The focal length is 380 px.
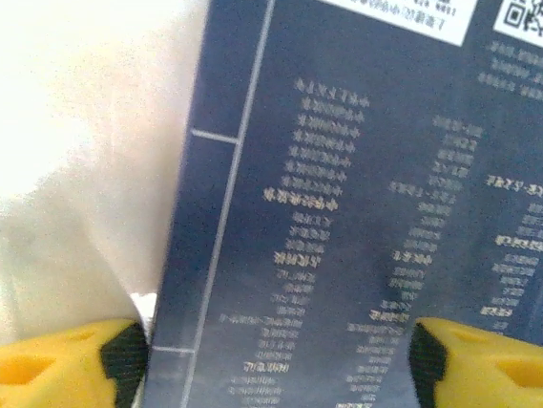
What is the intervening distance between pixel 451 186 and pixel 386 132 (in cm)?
2.4

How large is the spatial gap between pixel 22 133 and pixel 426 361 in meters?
0.096

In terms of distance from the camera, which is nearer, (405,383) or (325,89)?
(325,89)

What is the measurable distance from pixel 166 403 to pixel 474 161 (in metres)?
0.099

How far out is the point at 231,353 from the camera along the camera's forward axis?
0.315ft

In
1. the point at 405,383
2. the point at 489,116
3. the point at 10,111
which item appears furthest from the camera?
the point at 405,383

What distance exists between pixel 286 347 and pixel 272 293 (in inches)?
0.70

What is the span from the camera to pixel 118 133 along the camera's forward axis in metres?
0.073

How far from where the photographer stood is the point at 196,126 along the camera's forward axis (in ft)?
0.246

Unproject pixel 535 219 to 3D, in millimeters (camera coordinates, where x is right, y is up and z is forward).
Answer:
(73, -4, 102)

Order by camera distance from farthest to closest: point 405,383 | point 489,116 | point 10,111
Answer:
point 405,383
point 489,116
point 10,111

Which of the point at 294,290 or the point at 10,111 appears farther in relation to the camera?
the point at 294,290

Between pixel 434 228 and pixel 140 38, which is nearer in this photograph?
pixel 140 38

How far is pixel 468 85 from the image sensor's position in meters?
0.084

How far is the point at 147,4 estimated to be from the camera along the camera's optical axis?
67mm

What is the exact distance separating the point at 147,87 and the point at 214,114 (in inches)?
0.54

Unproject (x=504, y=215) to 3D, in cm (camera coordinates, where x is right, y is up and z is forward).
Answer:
(6.2, -0.3, 9.9)

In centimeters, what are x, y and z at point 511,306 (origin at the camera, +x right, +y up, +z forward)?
(7.2, -3.0, 11.1)

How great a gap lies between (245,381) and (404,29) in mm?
93

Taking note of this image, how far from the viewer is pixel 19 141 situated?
0.229ft

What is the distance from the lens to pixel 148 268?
8.5cm

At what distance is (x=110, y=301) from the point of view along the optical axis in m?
0.085

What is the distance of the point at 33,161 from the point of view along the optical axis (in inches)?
2.82
